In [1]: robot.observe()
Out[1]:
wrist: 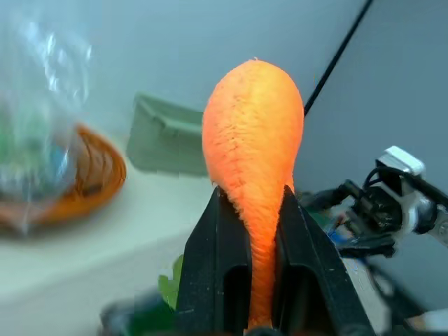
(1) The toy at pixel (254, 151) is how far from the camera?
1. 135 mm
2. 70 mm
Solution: 2
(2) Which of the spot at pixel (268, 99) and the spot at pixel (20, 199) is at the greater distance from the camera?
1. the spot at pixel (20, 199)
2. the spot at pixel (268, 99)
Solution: 1
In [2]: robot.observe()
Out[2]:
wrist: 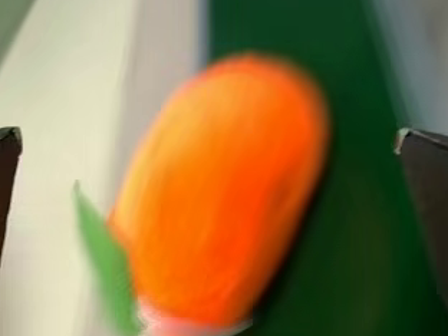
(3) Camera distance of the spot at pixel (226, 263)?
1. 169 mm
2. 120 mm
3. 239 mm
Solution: 1
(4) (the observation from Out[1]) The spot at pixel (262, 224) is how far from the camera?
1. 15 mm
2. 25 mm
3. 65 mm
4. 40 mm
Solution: 3
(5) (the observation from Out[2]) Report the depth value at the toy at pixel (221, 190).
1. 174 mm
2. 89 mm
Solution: 1
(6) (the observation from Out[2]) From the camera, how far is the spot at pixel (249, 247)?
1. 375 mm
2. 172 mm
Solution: 2
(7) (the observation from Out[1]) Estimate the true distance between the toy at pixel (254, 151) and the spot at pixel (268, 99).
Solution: 18 mm.
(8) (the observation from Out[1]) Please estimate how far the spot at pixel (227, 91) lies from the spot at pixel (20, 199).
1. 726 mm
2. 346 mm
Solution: 2
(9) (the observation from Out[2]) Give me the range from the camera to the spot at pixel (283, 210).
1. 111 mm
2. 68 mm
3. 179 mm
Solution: 3
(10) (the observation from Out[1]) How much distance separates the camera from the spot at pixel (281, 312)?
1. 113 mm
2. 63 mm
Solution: 2
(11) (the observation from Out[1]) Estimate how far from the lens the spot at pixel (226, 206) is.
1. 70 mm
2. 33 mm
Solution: 1
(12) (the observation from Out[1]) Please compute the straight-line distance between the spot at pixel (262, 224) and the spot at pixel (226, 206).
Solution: 10 mm.
